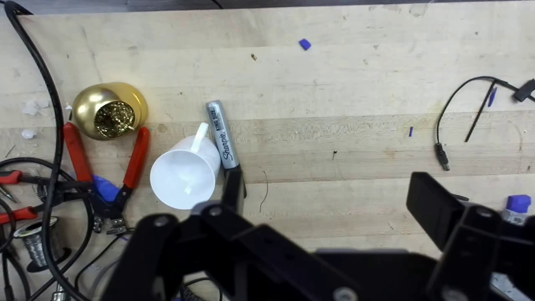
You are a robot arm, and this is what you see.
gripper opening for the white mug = 0.090 meters.
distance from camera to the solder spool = 0.408 meters.
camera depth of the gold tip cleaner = 0.346 meters.
